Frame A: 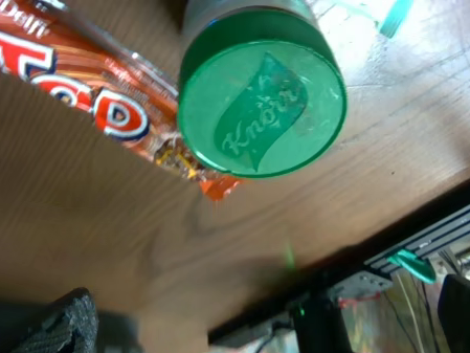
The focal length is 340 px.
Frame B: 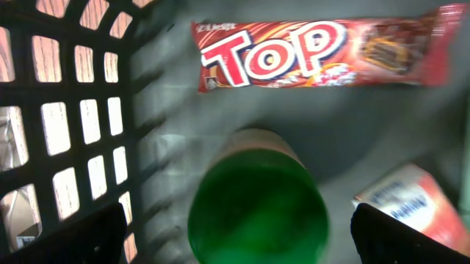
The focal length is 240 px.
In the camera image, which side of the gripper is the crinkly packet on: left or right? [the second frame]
right
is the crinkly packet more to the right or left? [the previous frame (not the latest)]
left
